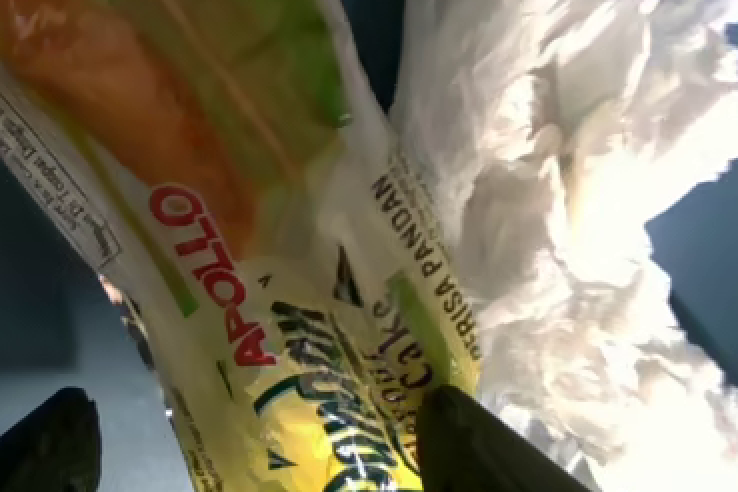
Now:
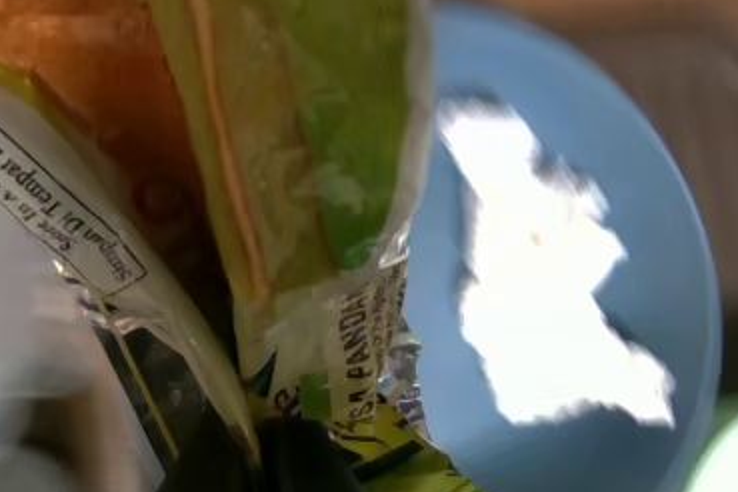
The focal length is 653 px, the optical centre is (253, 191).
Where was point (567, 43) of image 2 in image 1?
out of view
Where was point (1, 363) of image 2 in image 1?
out of view
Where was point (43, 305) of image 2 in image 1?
out of view
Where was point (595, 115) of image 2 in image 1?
out of view
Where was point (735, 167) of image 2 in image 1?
out of view
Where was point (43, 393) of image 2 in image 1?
out of view
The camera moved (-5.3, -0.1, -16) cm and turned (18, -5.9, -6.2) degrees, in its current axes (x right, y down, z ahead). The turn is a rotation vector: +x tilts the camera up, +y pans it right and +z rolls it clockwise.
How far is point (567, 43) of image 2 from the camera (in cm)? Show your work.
Match in image 1: out of view, so can't triangulate
Depth ≈ 27.9 cm
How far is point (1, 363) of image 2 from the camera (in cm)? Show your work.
Match in image 1: out of view, so can't triangulate
Depth ≈ 24.4 cm
